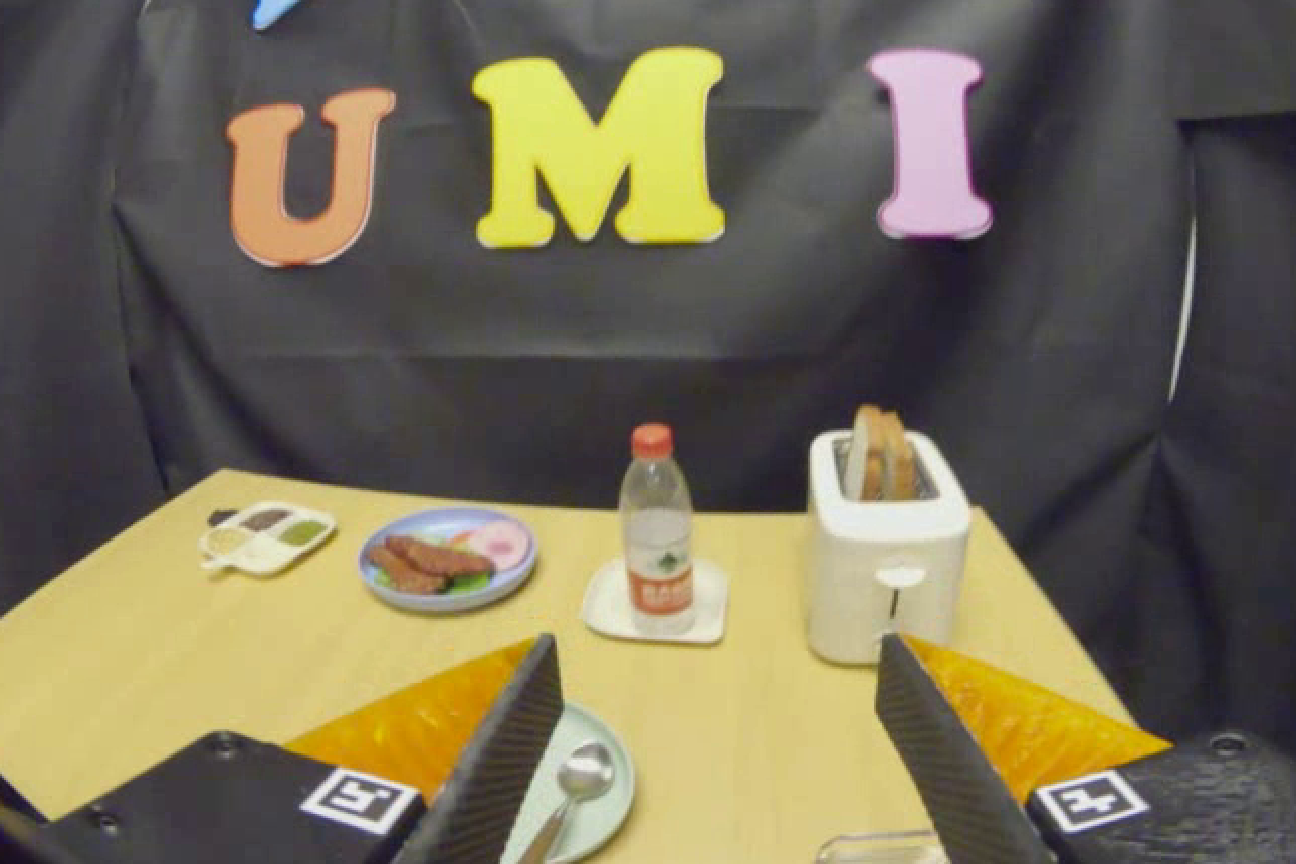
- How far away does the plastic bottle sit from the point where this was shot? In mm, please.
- From where the picture was taken, the plastic bottle is about 512 mm away.
